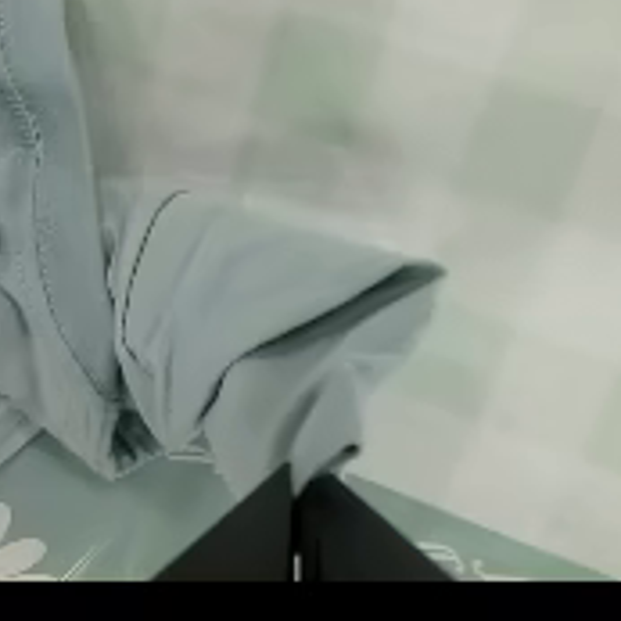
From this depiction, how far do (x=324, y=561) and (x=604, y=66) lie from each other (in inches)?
8.14

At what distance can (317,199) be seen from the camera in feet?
1.01

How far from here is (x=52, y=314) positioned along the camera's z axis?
326 millimetres

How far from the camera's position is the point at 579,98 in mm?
284

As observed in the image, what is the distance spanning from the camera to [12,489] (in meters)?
0.37

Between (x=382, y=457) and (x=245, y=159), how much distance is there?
0.13 m

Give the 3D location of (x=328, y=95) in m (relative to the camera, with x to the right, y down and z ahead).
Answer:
(0.006, -0.078, 0.299)

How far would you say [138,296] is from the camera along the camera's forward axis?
0.31m

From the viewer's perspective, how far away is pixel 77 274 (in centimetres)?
32.1

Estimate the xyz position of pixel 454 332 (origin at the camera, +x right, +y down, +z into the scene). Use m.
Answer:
(0.054, 0.008, 0.311)

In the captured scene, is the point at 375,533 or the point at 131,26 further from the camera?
the point at 131,26

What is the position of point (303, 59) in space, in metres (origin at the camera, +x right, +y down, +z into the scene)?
(-0.003, -0.090, 0.298)

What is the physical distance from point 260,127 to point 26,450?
178mm

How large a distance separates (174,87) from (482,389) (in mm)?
163

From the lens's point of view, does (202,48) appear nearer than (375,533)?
No

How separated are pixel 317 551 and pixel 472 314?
0.17 metres

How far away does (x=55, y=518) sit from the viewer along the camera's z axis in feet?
1.21

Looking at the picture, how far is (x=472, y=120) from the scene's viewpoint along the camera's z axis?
0.29 meters

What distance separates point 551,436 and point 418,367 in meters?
0.06

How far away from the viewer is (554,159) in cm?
29.0
